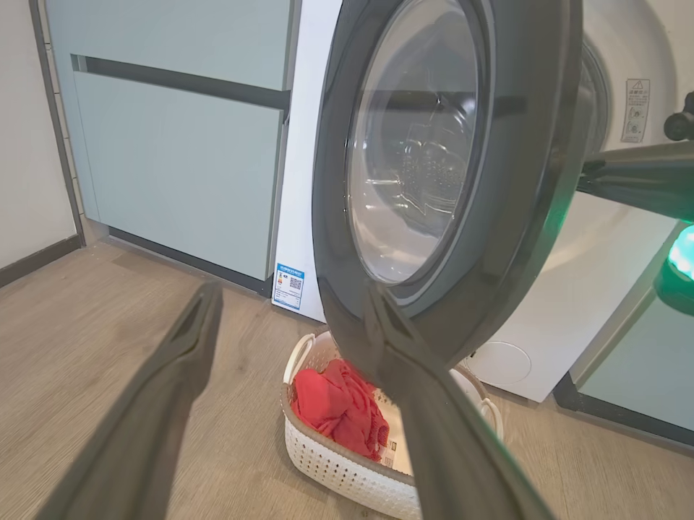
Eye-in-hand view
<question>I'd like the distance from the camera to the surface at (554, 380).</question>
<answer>0.720 metres</answer>
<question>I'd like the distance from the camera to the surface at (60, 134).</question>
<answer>0.793 metres</answer>
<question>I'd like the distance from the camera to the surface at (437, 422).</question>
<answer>0.068 metres</answer>
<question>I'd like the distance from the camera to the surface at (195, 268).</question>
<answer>0.965 metres</answer>
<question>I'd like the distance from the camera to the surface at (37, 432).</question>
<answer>0.521 metres</answer>
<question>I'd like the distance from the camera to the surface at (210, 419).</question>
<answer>0.608 metres</answer>
